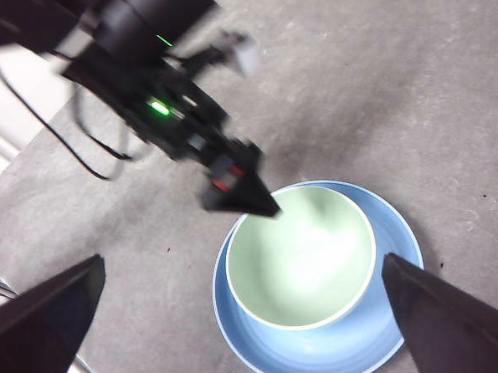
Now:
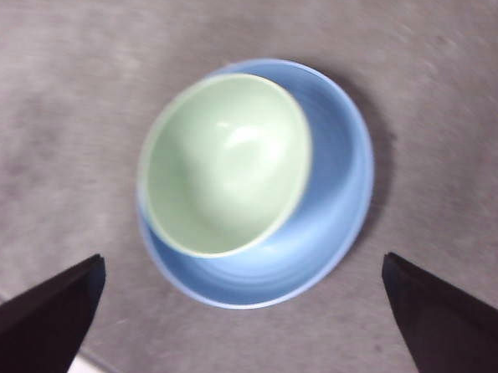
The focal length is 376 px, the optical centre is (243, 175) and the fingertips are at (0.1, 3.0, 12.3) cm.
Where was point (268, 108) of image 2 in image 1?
[342, 219]
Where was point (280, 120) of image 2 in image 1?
[350, 232]
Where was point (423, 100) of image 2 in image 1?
[467, 240]
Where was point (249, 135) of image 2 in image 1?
[318, 238]
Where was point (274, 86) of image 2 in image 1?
[348, 200]
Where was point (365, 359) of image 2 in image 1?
out of view
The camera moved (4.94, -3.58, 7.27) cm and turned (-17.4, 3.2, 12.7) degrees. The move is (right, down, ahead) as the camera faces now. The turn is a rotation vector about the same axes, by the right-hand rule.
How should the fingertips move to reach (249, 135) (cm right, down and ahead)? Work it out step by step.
In image 1: (318, 238)
Lens distortion: small
Corrected for the turn = (318, 238) rotated by (17.4, -3.2, -12.7) degrees = (296, 108)
Shift in x = 296 − 249 = 47 px
Pixels from centre = 296 − 243 = 53 px
Depth = (focal length × move right − pixels from centre × move ahead) ÷ shift = (376 × 4.94 − 53 × 7.27) ÷ 47 = (1857.44 − 385.31) ÷ 47 = 1472.13 ÷ 47 = 31.3 cm
Right of the camera = (x − centre x) × depth ÷ focal length = (249 − 243) × 31.3 ÷ 376 = 0.5 cm
Down from the camera = (y − centre y) × depth ÷ focal length = (135 − 175) × 31.3 ÷ 376 = -3.3 cm
From the fingertips = (right, down, depth) − fingertips = (0.5, -3.3, 31.3) − (0.1, 3.0, 12.3) = (0.4, -6.3, 19.0) cm
Between the fingers? no
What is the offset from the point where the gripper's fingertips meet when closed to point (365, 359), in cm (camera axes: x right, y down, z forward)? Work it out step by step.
In image 1: out of view, so can't triangulate
Estimated depth ≈ 25.6 cm
Right of the camera ≈ 8.2 cm
Down from the camera ≈ 12.4 cm
From the fingertips = (right, down, depth) − fingertips = (8.2, 12.4, 25.6) − (0.1, 3.0, 12.3) = (8.1, 9.4, 13.3) cm
Between the fingers? no
